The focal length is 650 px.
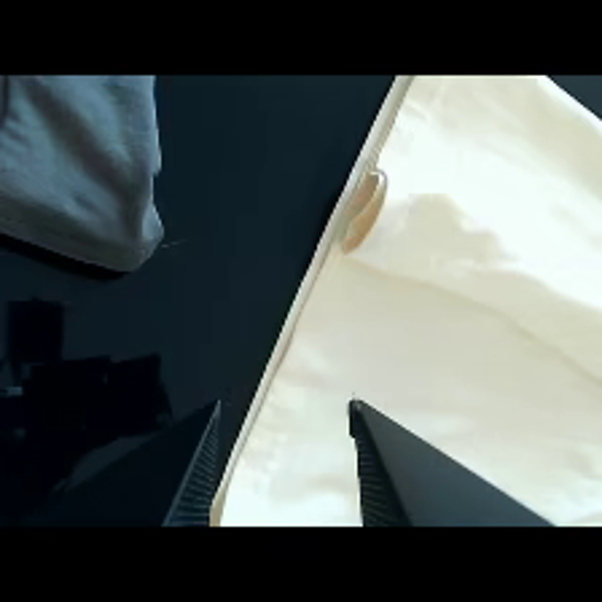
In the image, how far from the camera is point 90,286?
0.29 m

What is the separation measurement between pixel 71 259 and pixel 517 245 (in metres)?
0.24

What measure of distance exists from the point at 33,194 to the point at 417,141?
20.2 cm

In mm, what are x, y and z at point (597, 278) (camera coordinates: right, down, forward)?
(192, -20, 390)

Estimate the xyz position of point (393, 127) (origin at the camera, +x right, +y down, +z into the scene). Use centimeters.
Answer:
(6.1, -9.8, 34.5)

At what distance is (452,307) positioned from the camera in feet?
1.16

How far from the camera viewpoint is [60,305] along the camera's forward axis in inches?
11.12

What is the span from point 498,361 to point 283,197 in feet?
0.50

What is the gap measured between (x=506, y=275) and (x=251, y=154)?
0.16 meters

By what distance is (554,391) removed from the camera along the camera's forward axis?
0.38 m

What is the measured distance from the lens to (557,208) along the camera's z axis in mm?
382

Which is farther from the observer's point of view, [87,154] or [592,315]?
[592,315]

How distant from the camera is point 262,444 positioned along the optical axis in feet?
1.04

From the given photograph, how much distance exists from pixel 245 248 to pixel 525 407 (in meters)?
0.19

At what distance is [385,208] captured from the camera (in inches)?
13.48

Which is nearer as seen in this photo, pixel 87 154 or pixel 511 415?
pixel 87 154

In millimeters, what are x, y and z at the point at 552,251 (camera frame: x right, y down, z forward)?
(159, -35, 378)

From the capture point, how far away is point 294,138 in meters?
0.33

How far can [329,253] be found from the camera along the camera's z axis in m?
0.33

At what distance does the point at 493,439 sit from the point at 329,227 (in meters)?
0.15
